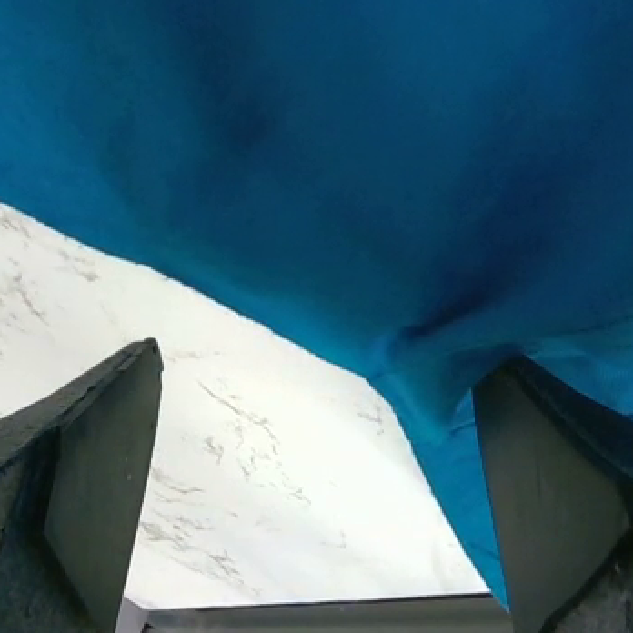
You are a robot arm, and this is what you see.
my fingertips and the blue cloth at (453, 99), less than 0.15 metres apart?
yep
